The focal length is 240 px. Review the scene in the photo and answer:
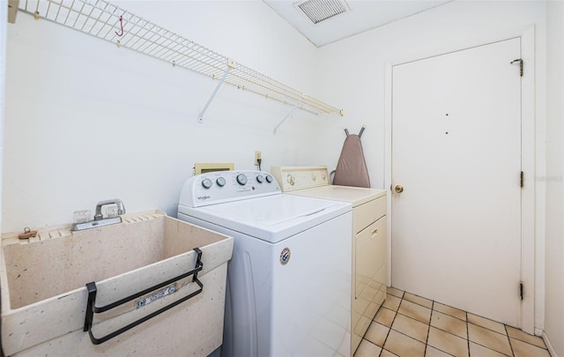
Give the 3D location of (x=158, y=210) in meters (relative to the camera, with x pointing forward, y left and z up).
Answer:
(1.30, 0.68, -0.17)

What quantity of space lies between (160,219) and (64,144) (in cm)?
51

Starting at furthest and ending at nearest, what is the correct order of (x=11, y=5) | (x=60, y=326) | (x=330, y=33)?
(x=330, y=33)
(x=11, y=5)
(x=60, y=326)

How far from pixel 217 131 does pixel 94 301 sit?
1.21 meters

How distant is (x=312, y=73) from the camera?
2.61m

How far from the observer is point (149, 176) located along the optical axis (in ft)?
4.20

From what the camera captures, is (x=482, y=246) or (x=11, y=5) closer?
(x=11, y=5)

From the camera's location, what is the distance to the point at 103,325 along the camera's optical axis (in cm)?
62

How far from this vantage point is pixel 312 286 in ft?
3.36

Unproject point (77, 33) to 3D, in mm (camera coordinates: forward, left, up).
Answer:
(1024, 881, 621)

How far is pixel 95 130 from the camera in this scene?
1089mm

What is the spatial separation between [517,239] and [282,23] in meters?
2.55

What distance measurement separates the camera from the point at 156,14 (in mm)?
1262

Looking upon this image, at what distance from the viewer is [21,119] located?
2.99 feet

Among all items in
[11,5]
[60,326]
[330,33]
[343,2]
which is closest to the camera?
[60,326]

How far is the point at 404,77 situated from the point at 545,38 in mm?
856

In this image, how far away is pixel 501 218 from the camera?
177cm

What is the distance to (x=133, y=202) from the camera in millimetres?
1219

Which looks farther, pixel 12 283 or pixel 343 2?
pixel 343 2

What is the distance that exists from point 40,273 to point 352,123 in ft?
7.88

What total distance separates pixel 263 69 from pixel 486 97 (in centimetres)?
174

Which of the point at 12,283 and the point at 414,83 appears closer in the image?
the point at 12,283

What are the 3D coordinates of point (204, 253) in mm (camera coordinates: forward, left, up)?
(829, 268, -260)
